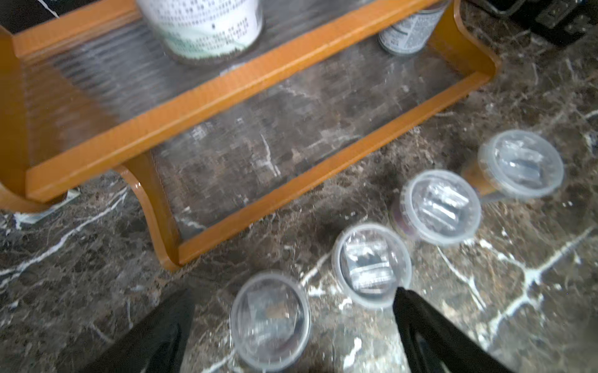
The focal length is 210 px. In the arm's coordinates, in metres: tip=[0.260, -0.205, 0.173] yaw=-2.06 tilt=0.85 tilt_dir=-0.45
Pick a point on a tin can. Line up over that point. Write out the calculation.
Tin can: pixel (403, 39)
Where the gripper would land: (298, 285)
Offset right in the picture ≈ 0.154 m
Offset up in the picture ≈ 0.300 m
Picture right, in the arm's axes = (cos(yaw), sin(yaw)) = (cos(-2.06), sin(-2.06)) = (-0.470, -0.883)
Picture up, in the arm's axes = (-sin(yaw), cos(yaw)) = (0.883, -0.470)
Move = offset right × picture right + offset up × picture up = 0.154 × (-0.470, -0.883) + 0.300 × (0.883, -0.470) = (0.193, -0.277) m
Goal = tip + move = (0.260, -0.205) + (0.193, -0.277) = (0.453, -0.482) m
Distance to move = √(0.193² + (-0.277)²) = 0.338 m
Lined up before moving (within 0.02 m)? 0.338 ≥ 0.02, so no
